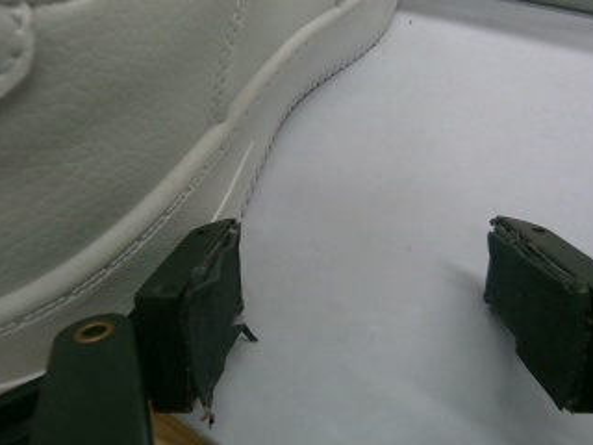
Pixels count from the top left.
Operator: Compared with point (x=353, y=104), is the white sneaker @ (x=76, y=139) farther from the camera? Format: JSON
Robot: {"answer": false}
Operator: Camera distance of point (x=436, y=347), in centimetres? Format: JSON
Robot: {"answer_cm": 9.8}
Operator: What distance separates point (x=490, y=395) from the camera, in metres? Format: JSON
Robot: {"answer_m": 0.089}
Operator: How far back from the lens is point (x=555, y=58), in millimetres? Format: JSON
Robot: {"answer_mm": 172}
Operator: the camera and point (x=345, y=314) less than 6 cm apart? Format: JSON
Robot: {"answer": false}
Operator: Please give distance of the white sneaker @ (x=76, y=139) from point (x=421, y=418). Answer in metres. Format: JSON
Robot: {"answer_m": 0.088}
